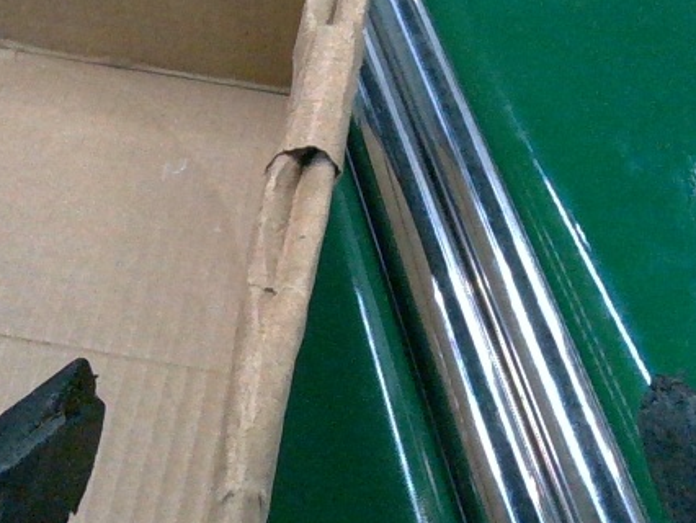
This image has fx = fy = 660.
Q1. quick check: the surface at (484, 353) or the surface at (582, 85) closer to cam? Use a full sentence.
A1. Comparing the surface at (484, 353) with the surface at (582, 85), the nearer to the camera is the surface at (484, 353).

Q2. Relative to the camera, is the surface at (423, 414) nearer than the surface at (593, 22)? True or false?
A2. true

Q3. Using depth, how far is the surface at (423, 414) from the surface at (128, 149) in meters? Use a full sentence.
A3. The distance separating the surface at (423, 414) and the surface at (128, 149) is roughly 0.180 meters.

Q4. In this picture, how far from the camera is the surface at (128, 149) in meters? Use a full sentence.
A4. Measured from the camera, the surface at (128, 149) is 0.302 meters away.

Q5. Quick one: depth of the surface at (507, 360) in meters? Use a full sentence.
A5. The distance from the camera to the surface at (507, 360) is 0.288 meters.

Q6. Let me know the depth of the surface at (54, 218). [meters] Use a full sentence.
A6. The distance from the camera to the surface at (54, 218) is 0.281 meters.

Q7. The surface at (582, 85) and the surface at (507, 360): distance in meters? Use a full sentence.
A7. distance from the surface at (582, 85) to the surface at (507, 360) is roughly 0.179 meters

